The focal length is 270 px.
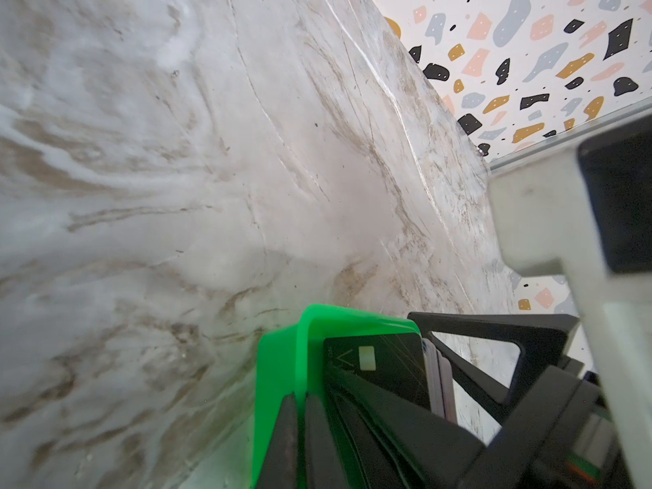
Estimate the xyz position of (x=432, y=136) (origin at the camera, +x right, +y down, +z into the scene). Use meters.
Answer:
(0.142, -0.137, 0.396)

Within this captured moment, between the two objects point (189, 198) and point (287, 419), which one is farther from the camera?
point (189, 198)

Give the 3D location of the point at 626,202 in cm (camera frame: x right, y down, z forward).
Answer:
(6.3, -0.8, 6.5)

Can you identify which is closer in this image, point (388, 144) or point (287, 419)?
point (287, 419)

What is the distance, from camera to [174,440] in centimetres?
9.3

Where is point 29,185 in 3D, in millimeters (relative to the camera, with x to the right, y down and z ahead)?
(-94, -18, 79)

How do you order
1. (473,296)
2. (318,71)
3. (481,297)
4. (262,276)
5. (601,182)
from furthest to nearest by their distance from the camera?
(481,297) > (473,296) > (318,71) > (262,276) > (601,182)

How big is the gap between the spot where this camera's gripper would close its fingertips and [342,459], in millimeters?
35

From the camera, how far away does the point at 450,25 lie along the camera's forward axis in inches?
15.78

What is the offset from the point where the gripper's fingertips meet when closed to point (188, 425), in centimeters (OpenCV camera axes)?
(-4.3, 1.1, 0.4)

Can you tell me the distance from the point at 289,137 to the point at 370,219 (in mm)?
91

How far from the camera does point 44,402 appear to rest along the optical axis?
0.071 metres

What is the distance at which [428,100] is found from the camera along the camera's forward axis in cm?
41.9

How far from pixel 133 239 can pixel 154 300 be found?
23 millimetres

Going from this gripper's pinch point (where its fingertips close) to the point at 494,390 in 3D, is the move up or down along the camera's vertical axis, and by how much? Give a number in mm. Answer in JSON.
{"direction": "down", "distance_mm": 23}

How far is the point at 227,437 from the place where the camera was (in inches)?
4.21

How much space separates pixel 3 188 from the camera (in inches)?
2.91

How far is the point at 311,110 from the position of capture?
0.200 metres

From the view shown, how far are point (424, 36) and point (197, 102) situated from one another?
401 mm

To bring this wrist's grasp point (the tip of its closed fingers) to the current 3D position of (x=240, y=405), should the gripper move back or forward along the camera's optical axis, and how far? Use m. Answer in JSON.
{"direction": "forward", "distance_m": 0.021}

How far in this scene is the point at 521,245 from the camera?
80 millimetres

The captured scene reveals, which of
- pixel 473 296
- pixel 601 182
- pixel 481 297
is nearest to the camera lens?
pixel 601 182

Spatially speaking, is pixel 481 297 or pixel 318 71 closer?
pixel 318 71

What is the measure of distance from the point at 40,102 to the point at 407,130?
0.321 meters

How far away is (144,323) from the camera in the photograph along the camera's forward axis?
94 mm

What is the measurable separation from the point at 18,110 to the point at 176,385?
0.102 metres

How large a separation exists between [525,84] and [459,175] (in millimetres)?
192
